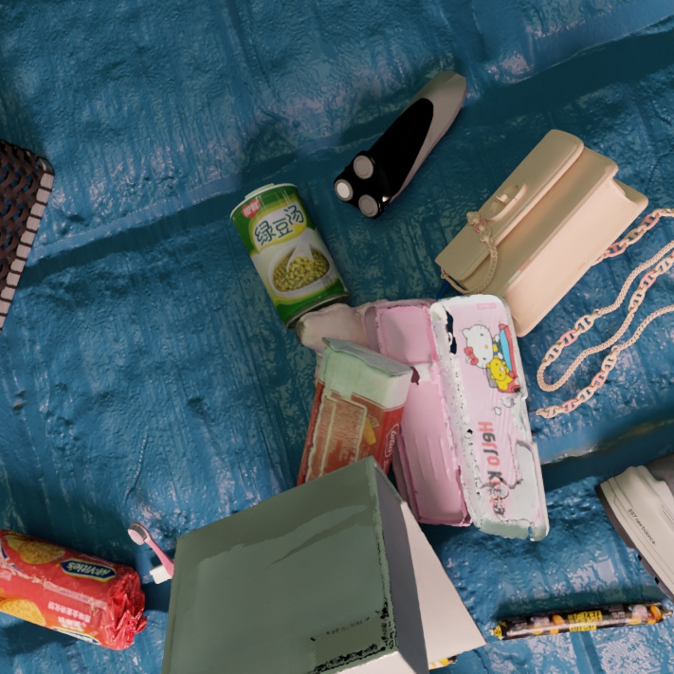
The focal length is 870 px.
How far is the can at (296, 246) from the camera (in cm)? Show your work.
Edges: (257, 189), (317, 309)
Real size ≈ 12.3 cm
Size in pixels = √((317 - 257)² + (309 - 189)²) = 134 px
Depth = focal length · real size / size in pixels = 870 · 12.3 / 134 = 79.9 cm
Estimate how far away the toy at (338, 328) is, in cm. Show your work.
Edges: (295, 325), (387, 302)
Real size ≈ 8.4 cm
Size in pixels = √((387 - 295)² + (325 - 302)²) = 95 px
Depth = focal length · real size / size in pixels = 870 · 8.4 / 95 = 76.9 cm
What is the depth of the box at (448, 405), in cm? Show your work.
Edges: (447, 298), (493, 535)
Real size ≈ 20.0 cm
Size in pixels = √((493 - 447)² + (535 - 298)²) = 241 px
Depth = focal length · real size / size in pixels = 870 · 20.0 / 241 = 72.2 cm
